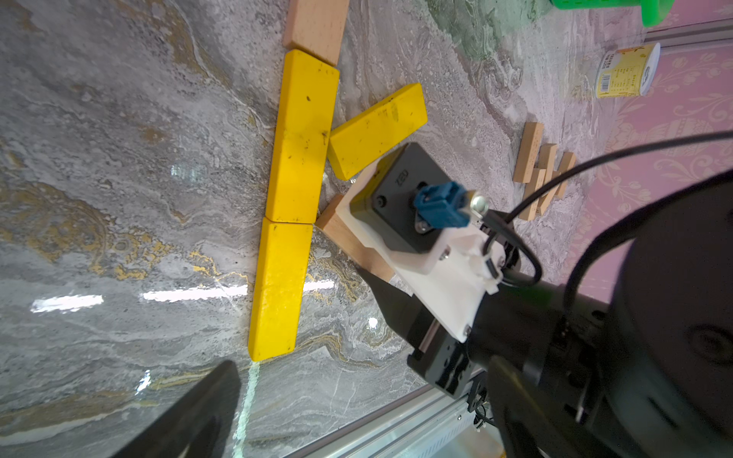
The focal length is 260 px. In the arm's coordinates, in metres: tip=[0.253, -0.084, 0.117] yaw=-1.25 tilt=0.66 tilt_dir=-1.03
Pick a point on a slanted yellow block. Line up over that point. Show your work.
Slanted yellow block: at (286, 237)
Spot straight below the gripper: (276, 269)
Error right in the picture ≈ 0.009 m
Error up in the picture ≈ 0.019 m
Picture right, in the arm's axes = (cos(yaw), sin(yaw)) = (cos(-1.25), sin(-1.25)) = (0.315, -0.949)
Picture up, in the arm's axes = (-sin(yaw), cos(yaw)) = (0.949, 0.315)
Move = error right × picture right + error up × picture up = 0.009 × (0.315, -0.949) + 0.019 × (0.949, 0.315) = (0.021, -0.003) m
New position = tip + move = (0.253, -0.084) + (0.021, -0.003) = (0.274, -0.087) m
Length of the move = √(0.021² + (-0.003)²) = 0.021 m
Lined up to begin with (within 0.02 m)? 0.021 ≥ 0.02, so no
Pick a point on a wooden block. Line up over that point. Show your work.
Wooden block: at (317, 18)
Spot straight below the gripper: (276, 269)
Error right in the picture ≈ 0.037 m
Error up in the picture ≈ 0.133 m
Picture right, in the arm's axes = (cos(yaw), sin(yaw)) = (cos(-1.25), sin(-1.25)) = (0.315, -0.949)
Picture up, in the arm's axes = (-sin(yaw), cos(yaw)) = (0.949, 0.315)
Move = error right × picture right + error up × picture up = 0.037 × (0.315, -0.949) + 0.133 × (0.949, 0.315) = (0.138, 0.007) m
New position = tip + move = (0.253, -0.084) + (0.138, 0.007) = (0.391, -0.077) m
Length of the move = √(0.138² + 0.007²) = 0.138 m
Lined up to begin with (within 0.02 m)? 0.138 ≥ 0.02, so no
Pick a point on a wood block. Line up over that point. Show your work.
Wood block: at (533, 128)
Spot straight below the gripper: (276, 269)
Error right in the picture ≈ 0.352 m
Error up in the picture ≈ 0.080 m
Picture right, in the arm's axes = (cos(yaw), sin(yaw)) = (cos(-1.25), sin(-1.25)) = (0.315, -0.949)
Picture up, in the arm's axes = (-sin(yaw), cos(yaw)) = (0.949, 0.315)
Move = error right × picture right + error up × picture up = 0.352 × (0.315, -0.949) + 0.080 × (0.949, 0.315) = (0.187, -0.309) m
New position = tip + move = (0.253, -0.084) + (0.187, -0.309) = (0.440, -0.393) m
Length of the move = √(0.187² + (-0.309)²) = 0.361 m
Lined up to begin with (within 0.02 m)? 0.361 ≥ 0.02, so no
